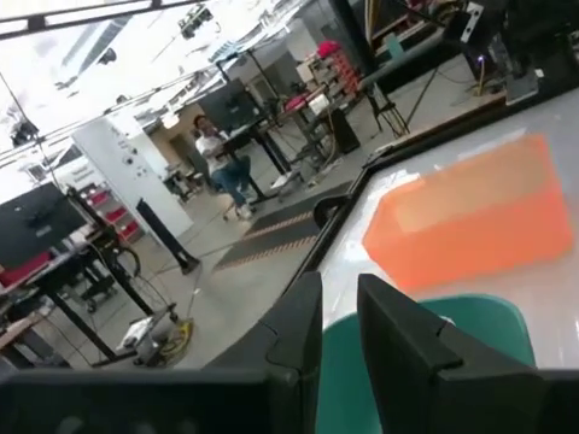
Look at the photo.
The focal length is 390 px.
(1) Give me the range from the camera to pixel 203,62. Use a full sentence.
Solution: The estimated depth of pixel 203,62 from the camera is 4.55 m.
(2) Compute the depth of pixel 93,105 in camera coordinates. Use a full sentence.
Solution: Relative to the camera, pixel 93,105 sits at a depth of 4.62 m.
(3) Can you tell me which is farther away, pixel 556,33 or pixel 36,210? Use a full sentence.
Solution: Of pixel 556,33 and pixel 36,210, the more distant from the viewpoint is pixel 36,210.
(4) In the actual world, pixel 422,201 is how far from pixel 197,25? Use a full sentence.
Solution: The distance of pixel 422,201 from pixel 197,25 is about 4.65 m.
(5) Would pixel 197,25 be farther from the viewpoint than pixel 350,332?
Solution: yes
